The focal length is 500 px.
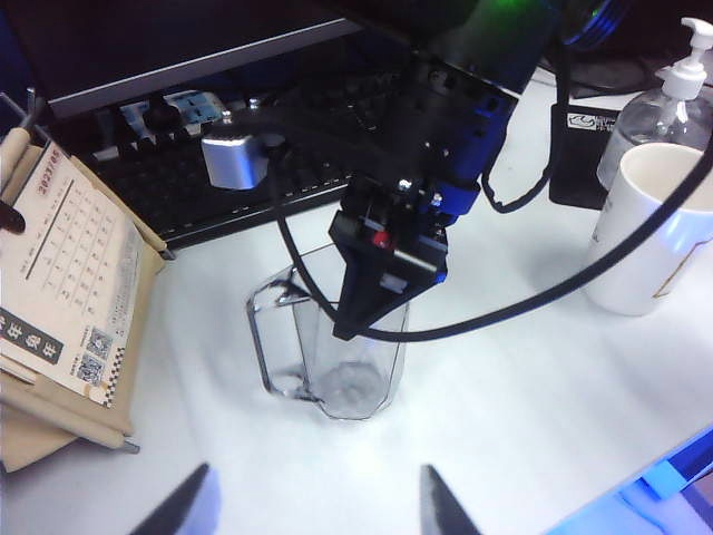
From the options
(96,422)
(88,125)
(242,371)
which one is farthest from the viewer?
(88,125)

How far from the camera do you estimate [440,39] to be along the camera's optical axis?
0.707 ft

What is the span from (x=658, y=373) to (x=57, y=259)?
0.446 meters

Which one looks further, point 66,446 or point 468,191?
point 66,446

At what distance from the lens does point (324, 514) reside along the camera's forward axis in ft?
1.064

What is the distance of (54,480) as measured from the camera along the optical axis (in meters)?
0.337

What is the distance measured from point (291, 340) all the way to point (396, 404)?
0.101m

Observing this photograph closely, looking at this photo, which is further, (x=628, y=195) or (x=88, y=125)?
(x=88, y=125)

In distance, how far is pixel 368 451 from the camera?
1.153 ft

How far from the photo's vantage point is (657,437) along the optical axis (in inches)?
14.13

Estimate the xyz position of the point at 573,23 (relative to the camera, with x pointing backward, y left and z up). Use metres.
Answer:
(-0.219, -0.089, 0.106)

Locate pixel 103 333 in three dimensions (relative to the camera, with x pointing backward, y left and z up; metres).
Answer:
(-0.358, 0.185, -0.046)

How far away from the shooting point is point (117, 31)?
1.260ft

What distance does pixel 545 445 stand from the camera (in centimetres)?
35.5

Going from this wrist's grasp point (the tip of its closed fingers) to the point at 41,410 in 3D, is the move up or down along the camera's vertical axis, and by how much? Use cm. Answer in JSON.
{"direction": "down", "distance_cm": 4.4}

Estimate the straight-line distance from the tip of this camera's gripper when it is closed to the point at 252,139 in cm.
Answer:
18.2

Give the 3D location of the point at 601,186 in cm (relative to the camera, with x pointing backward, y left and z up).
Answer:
(-54.7, -25.3, 8.9)

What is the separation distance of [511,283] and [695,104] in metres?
0.244

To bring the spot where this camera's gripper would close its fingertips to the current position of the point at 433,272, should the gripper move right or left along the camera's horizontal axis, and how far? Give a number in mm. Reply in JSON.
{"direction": "right", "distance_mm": 41}

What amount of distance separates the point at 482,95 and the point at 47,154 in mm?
311

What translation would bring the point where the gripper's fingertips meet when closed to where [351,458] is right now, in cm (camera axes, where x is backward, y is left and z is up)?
(-25.4, 0.1, -9.2)

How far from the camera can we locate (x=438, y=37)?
21.6 centimetres

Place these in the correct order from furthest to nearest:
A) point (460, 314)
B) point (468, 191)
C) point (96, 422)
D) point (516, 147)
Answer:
point (516, 147) → point (460, 314) → point (96, 422) → point (468, 191)

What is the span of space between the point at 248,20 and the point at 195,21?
4.7cm

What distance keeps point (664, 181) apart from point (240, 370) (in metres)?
0.362

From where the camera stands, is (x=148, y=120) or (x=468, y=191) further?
(x=148, y=120)

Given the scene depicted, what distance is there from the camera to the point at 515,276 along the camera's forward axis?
0.460 m
